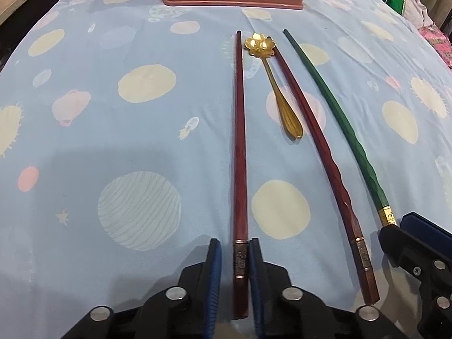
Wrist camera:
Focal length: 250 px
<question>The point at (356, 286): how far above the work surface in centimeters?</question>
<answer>0.0</answer>
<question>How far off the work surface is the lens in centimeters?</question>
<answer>12.9</answer>
